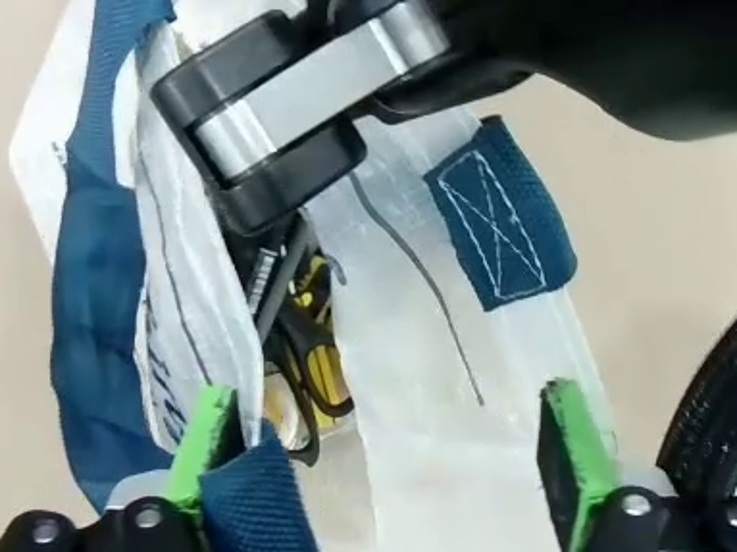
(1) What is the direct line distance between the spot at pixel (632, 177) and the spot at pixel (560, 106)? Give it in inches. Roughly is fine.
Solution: approx. 3 inches
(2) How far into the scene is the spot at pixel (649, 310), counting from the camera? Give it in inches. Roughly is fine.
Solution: approx. 19 inches
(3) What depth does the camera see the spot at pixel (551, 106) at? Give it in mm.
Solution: approx. 457 millimetres
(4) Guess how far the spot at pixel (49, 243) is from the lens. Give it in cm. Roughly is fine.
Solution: approx. 37 centimetres
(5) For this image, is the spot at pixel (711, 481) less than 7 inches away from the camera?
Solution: yes
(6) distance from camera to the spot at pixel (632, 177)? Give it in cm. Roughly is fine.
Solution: approx. 48 centimetres
